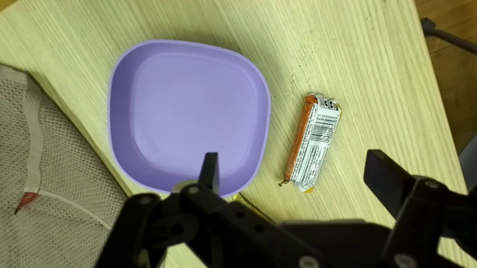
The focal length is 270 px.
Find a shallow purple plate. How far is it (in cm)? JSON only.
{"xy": [189, 98], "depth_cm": 33.2}
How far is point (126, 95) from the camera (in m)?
0.32
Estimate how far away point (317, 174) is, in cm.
33.5
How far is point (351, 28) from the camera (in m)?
0.30
